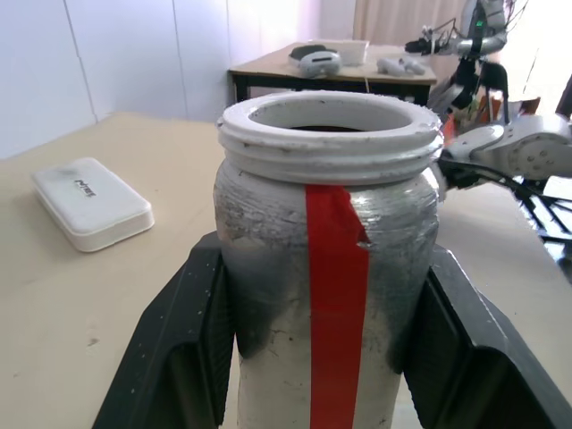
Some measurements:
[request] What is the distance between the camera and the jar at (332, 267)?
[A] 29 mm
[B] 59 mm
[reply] B
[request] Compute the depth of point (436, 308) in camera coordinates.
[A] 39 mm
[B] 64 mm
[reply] B
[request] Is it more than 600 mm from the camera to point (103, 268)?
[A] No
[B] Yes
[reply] A
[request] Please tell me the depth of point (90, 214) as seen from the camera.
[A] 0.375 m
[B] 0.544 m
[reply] A
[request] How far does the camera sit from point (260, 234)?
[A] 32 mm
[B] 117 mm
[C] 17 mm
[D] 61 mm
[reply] D
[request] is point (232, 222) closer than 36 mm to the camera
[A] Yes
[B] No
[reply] B
